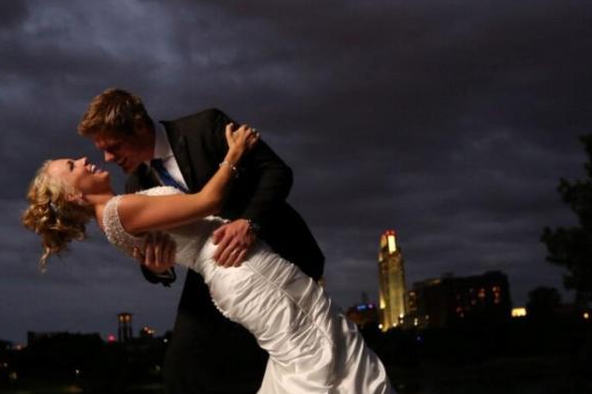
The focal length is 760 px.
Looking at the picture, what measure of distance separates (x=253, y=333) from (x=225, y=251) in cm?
42

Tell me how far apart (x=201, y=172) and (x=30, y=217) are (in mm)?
909

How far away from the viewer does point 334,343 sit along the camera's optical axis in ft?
11.2

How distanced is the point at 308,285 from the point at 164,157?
43.4 inches

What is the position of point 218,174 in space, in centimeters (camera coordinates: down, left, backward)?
(-10, 37, -359)

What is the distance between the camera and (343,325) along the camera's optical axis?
11.6 ft

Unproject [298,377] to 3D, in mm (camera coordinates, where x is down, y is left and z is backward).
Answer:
(807, -4, -3375)

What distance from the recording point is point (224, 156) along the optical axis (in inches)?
161

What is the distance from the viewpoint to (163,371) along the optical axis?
13.3 ft

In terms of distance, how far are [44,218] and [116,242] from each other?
0.40m

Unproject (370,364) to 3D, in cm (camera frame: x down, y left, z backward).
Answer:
(76, -33, -344)

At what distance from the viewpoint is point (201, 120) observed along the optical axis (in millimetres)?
4106

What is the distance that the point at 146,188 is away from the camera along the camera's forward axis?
418 centimetres

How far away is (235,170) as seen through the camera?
3677 millimetres

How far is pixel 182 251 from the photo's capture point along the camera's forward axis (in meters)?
3.75

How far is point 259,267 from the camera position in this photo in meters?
3.60

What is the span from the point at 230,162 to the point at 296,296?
2.35 feet
